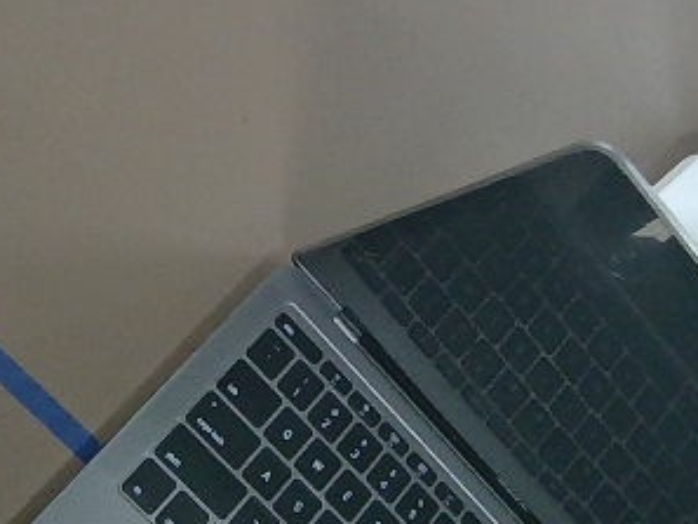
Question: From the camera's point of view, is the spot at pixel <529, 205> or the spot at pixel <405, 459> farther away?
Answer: the spot at pixel <405, 459>

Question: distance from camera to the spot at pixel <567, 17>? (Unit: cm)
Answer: ~56.2 centimetres

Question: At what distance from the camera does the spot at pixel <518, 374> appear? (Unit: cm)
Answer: ~41.5 centimetres

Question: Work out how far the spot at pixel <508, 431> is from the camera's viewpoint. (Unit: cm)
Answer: ~45.6 centimetres

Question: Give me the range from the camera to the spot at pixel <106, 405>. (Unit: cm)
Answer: ~43.5 centimetres

